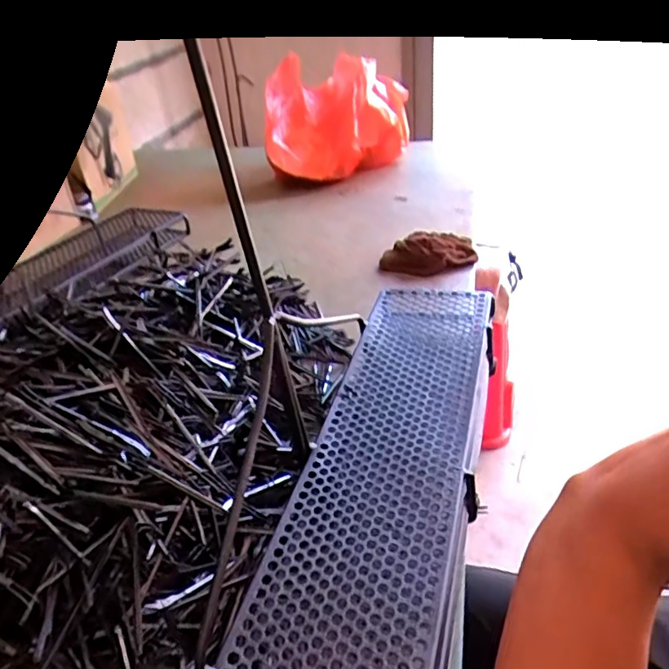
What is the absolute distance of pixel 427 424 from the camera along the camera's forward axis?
0.538 metres

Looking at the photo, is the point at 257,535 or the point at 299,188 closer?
the point at 257,535

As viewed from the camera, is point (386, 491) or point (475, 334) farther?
point (475, 334)

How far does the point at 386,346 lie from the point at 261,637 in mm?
332

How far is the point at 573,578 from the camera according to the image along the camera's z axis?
27.4 cm

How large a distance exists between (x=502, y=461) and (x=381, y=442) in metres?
0.896

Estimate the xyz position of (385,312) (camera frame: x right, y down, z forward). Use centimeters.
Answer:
(6.4, -2.8, 69.9)

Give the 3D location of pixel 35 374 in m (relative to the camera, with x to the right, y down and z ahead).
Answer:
(-0.263, 0.035, 0.494)

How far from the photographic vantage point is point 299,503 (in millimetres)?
482

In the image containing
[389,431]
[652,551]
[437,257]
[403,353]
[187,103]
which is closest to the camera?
[652,551]

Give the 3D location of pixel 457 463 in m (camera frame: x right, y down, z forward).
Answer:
(0.107, 0.113, 0.488)

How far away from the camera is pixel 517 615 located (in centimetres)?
28.7

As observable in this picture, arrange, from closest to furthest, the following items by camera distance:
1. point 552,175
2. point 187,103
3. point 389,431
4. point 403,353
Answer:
point 389,431 → point 403,353 → point 552,175 → point 187,103

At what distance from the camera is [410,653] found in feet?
1.202

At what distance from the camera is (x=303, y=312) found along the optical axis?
2.573ft

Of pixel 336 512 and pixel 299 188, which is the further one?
pixel 299 188

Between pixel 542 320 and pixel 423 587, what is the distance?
2.522ft

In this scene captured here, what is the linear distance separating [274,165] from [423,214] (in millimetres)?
366

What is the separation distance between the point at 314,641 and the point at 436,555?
0.106m

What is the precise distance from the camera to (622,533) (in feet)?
0.870

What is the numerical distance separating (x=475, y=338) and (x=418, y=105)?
3.689 ft

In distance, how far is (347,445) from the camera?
1.735ft

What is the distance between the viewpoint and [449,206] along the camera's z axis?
104.1cm
